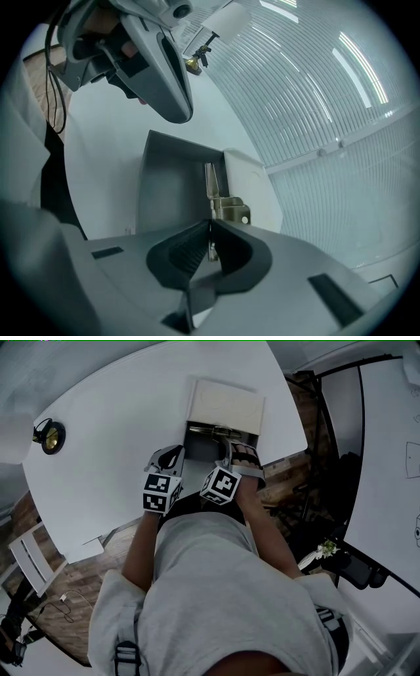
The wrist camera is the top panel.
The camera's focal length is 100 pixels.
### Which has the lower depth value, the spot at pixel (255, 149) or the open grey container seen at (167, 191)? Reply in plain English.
Comparing the spot at pixel (255, 149) with the open grey container seen at (167, 191), the nearer to the camera is the open grey container seen at (167, 191).

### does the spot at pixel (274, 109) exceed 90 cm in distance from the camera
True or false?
False.

